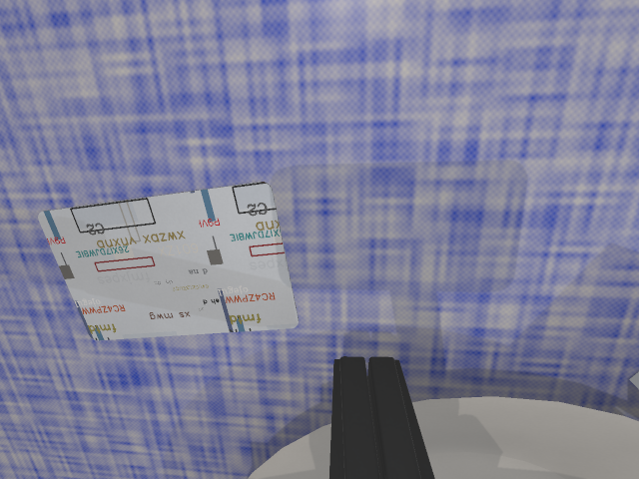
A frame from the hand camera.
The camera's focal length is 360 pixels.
Question: Range to the card at x=176, y=263?
Answer: Depth: 12.5 centimeters.

Question: Is the surface at x=20, y=242 nearer to the camera than the surface at x=578, y=82, or the other way round?
Answer: It looks like the surface at x=578, y=82 is nearer.

Question: Nearer to camera: the surface at x=31, y=308, or the surface at x=160, y=476?
Answer: the surface at x=31, y=308

Question: Looking at this photo, would you say the surface at x=387, y=193 is nearer to the camera than the surface at x=41, y=388? Yes or no?
Answer: yes

Question: Along the viewing direction, how far away is the surface at x=484, y=238?
Answer: Depth: 10.9 centimeters.

Question: Give me the direct distance from the surface at x=387, y=193 to the card at x=176, y=263.
Answer: 7.7 centimeters

